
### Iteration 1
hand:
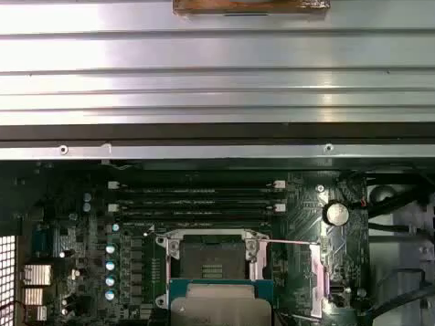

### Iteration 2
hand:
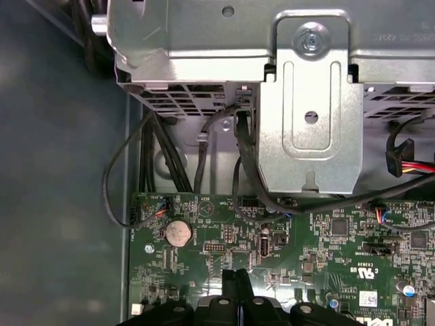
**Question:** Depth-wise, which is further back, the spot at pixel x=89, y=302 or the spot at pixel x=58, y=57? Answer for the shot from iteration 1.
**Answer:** the spot at pixel x=58, y=57

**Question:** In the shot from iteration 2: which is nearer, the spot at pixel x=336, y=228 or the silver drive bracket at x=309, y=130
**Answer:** the silver drive bracket at x=309, y=130

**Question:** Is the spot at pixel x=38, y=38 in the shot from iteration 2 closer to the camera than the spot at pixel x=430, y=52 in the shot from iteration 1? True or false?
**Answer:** true

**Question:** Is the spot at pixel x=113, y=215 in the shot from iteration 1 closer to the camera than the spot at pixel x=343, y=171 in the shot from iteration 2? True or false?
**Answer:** false

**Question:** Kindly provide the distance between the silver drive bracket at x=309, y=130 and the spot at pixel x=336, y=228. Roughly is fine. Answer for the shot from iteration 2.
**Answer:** 0.11 metres

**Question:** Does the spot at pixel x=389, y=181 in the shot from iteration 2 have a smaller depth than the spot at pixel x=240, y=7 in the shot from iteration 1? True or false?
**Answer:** true

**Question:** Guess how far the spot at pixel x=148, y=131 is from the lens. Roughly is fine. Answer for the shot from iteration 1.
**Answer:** 0.19 metres

